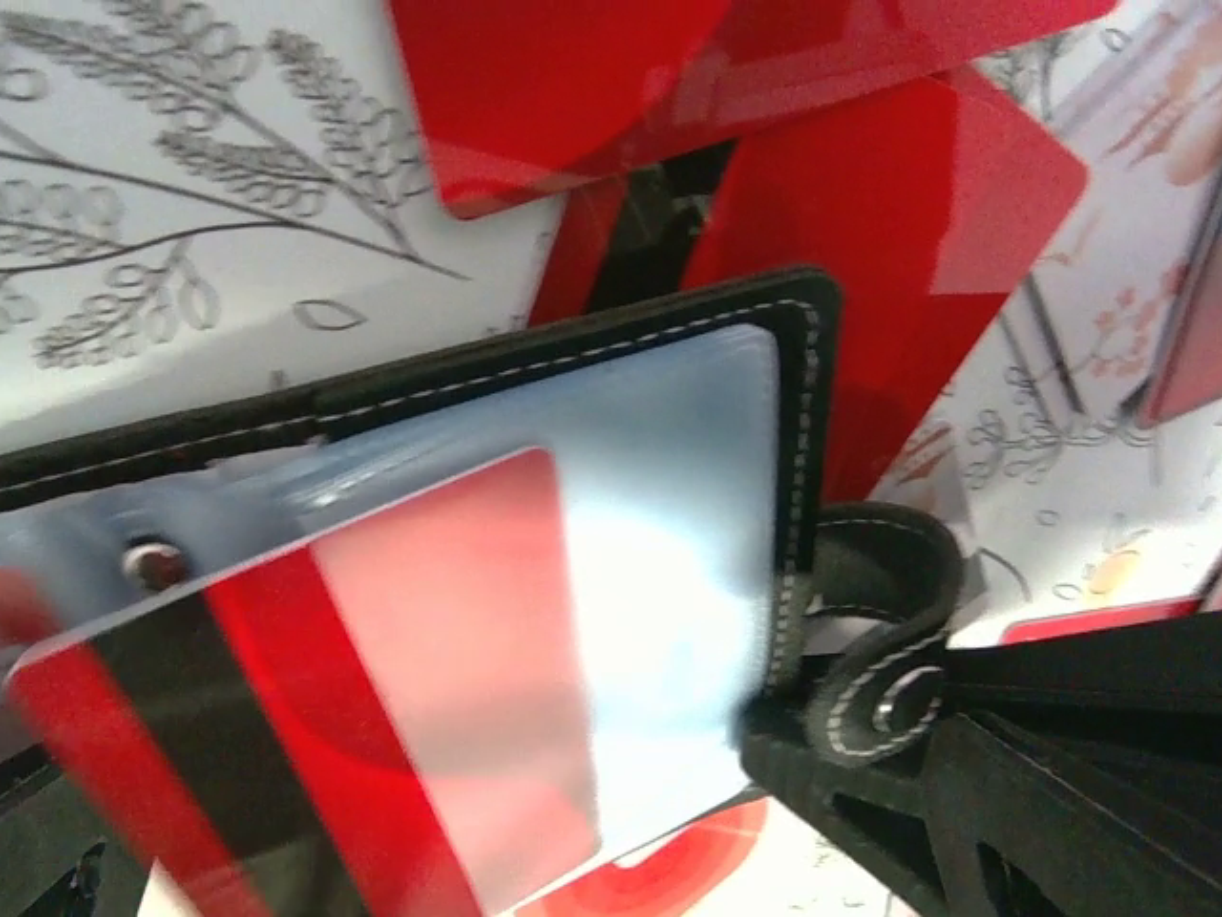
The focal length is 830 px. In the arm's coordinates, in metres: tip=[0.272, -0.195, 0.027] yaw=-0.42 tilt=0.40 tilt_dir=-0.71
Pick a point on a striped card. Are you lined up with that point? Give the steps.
Striped card: pixel (363, 709)
Going straight down, the gripper lands at: (514, 694)
Error right in the image ≈ -0.018 m
Error up in the image ≈ 0.007 m
Image right, in the arm's axes = (cos(yaw), sin(yaw)) = (cos(-0.42), sin(-0.42)) = (0.913, -0.408)
Image up, in the arm's axes = (-sin(yaw), cos(yaw)) = (0.408, 0.913)
Move = error right · image right + error up · image up = -0.018 · (0.913, -0.408) + 0.007 · (0.408, 0.913) = (-0.014, 0.014) m
Target = tip + move = (0.272, -0.195) + (-0.014, 0.014) = (0.258, -0.181) m
Length of the move = √((-0.014)² + 0.014²) = 0.01980 m
Lined up (within 0.02 m)? 0.01980 < 0.02, so yes
